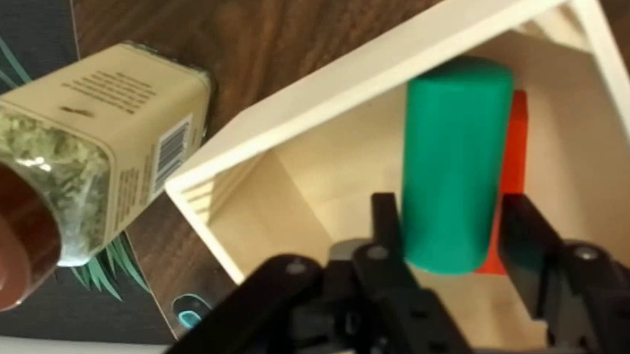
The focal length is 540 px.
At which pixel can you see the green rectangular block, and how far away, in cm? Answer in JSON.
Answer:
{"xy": [453, 176], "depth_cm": 14.6}

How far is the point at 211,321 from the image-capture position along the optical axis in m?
0.104

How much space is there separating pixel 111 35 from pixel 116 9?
1.1 cm

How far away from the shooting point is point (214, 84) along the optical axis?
0.220 meters

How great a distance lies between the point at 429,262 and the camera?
0.157 meters

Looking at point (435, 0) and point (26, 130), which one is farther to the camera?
point (435, 0)

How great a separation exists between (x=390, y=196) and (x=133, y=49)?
121 millimetres

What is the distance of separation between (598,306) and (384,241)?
5.2cm

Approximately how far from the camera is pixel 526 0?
4.82 inches

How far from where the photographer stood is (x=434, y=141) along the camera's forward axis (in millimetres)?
144

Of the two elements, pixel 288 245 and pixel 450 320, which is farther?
pixel 288 245

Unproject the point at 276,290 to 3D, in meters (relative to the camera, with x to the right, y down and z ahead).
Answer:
(-0.008, 0.023, 0.112)

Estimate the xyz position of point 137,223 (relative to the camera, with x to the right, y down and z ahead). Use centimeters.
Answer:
(-8.5, 2.2, 26.6)

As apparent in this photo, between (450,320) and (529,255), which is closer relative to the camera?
(450,320)

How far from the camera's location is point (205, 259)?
0.266 meters

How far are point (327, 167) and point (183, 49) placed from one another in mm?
73

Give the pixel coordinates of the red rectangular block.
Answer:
(515,154)

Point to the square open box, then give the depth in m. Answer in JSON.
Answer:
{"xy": [381, 68], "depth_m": 0.150}

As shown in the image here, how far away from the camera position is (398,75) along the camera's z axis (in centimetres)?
14.4

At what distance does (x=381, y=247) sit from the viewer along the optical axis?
0.129 m
